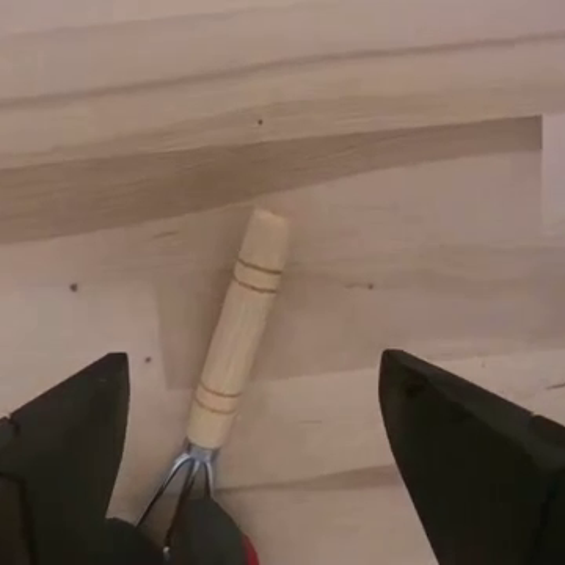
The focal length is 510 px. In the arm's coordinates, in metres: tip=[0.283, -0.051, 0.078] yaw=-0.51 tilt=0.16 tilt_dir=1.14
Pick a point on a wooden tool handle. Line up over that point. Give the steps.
Wooden tool handle: at (261, 261)
Going straight down, the gripper lands at: (241, 293)
Offset right in the picture ≈ 0.007 m
Offset up in the picture ≈ 0.012 m
Picture right, in the arm's axes = (cos(yaw), sin(yaw)) = (cos(-0.51), sin(-0.51)) = (0.873, -0.488)
Picture up, in the arm's axes = (-sin(yaw), cos(yaw)) = (0.488, 0.873)
Move = offset right * picture right + offset up * picture up = 0.007 * (0.873, -0.488) + 0.012 * (0.488, 0.873) = (0.012, 0.007) m
New position = tip + move = (0.283, -0.051) + (0.012, 0.007) = (0.295, -0.044) m
Distance to move = sqrt(0.012^2 + 0.007^2) = 0.014 m
Already lined up (within 0.02 m)? 0.014 < 0.02, so yes
